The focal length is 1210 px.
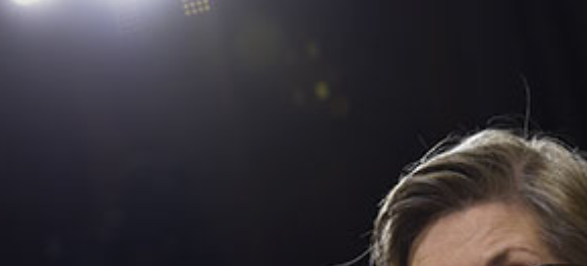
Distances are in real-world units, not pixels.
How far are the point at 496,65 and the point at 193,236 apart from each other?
916 millimetres

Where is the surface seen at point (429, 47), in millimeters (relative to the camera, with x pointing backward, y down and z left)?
(-2684, -190, -303)

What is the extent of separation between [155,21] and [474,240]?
1895 mm

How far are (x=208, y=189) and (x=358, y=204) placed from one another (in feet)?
1.46

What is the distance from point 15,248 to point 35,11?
24.0 inches

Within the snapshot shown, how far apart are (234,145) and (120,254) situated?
1.28ft

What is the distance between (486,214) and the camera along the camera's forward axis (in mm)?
1299

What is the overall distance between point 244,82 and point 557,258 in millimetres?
1786

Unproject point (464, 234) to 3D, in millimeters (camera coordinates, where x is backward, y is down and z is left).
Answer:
(-1296, 110, -185)

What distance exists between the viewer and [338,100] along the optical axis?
9.28 feet

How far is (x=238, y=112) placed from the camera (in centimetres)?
300

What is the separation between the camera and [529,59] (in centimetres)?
253

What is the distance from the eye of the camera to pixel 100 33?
3.13 meters

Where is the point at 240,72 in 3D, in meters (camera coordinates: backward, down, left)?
(-3.00, -0.15, 0.13)

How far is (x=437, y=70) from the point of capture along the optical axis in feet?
8.72

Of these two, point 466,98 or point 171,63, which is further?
point 171,63

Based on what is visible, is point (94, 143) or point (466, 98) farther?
point (94, 143)

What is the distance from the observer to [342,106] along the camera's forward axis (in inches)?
111

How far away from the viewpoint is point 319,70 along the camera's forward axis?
9.34 ft

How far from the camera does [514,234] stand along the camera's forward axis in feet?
4.23

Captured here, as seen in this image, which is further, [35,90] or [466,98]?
[35,90]
